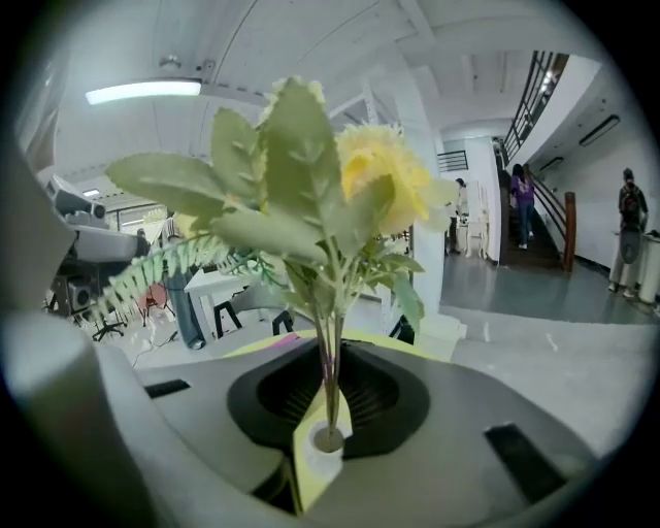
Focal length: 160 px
Query: Given point x=385, y=319 and point x=428, y=265, return the one farther from the camera.
Result: point x=428, y=265
Query: Given point x=440, y=237 and point x=400, y=324, return the one farther from the camera.
Result: point x=400, y=324
Query: In this picture, how far from the camera is point x=429, y=136?
Result: about 86.7 centimeters
Query: Depth estimate for point x=387, y=318, please.
Result: about 95.6 centimeters
Query: Give me the range from the camera to point x=383, y=119.
Result: about 95.3 centimeters
